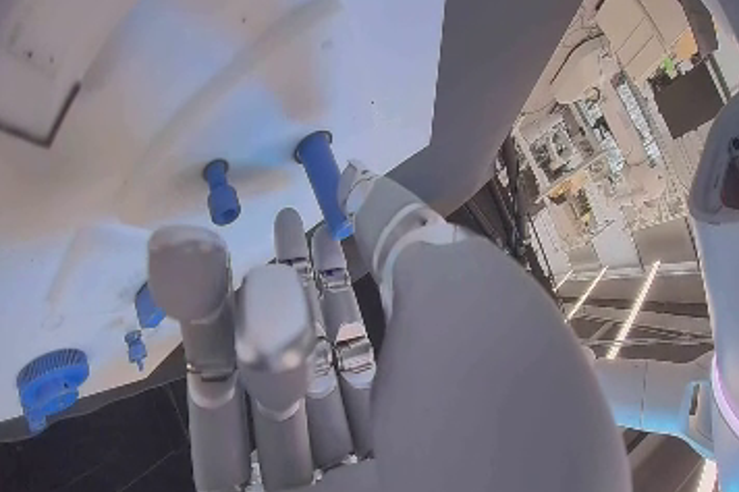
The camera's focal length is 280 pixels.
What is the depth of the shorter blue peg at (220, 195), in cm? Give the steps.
Real size ≈ 2.3 cm
Edge pixels: (210, 163), (229, 223)
Apparent size = √((229 − 210)² + (223 − 163)²) = 63 px
Depth = focal length × real size ÷ apparent size = 280 × 2.3 ÷ 63 = 10.2 cm
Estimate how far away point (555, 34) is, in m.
0.18
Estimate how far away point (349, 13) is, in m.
0.09
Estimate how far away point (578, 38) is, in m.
1.56
